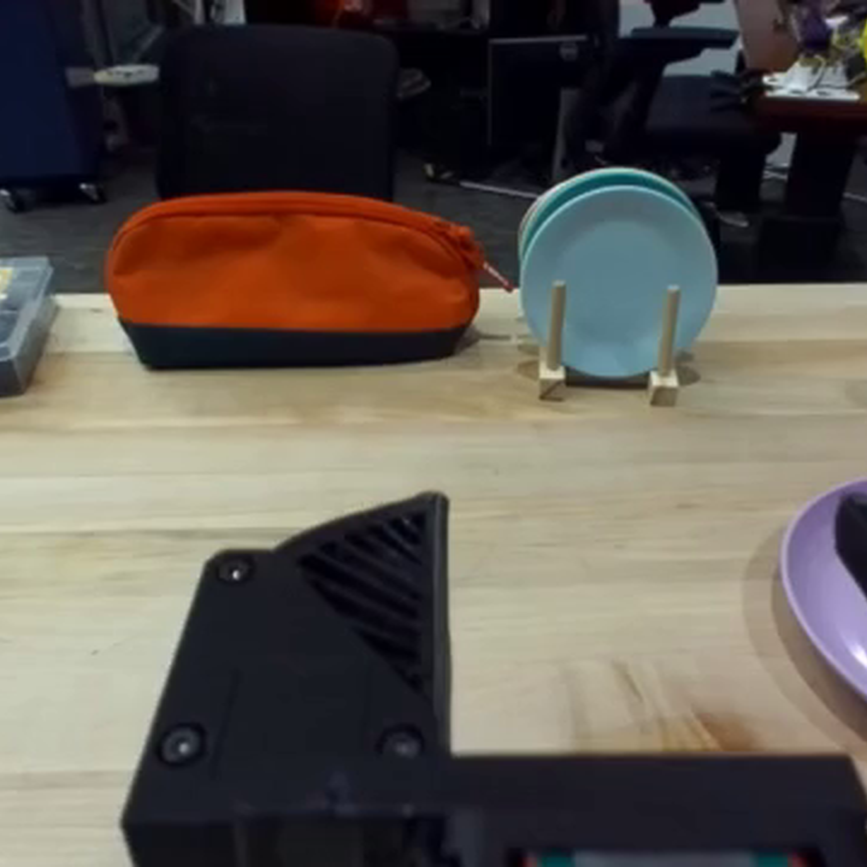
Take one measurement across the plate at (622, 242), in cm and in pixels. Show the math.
True size ≈ 11.4 cm
Opposite edges: (521, 282), (716, 282)
Size in pixels = 716 − 521 = 195 px
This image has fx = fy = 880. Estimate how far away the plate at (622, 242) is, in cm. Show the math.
Distance = focal length × true size / size in pixels = 880 × 11.4 / 195 = 51.4 cm
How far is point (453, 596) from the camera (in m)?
0.408
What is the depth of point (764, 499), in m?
0.463
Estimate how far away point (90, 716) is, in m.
0.356
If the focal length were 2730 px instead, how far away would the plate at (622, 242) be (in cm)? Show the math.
Distance = focal length × true size / size in pixels = 2730 × 11.4 / 195 = 159.6 cm
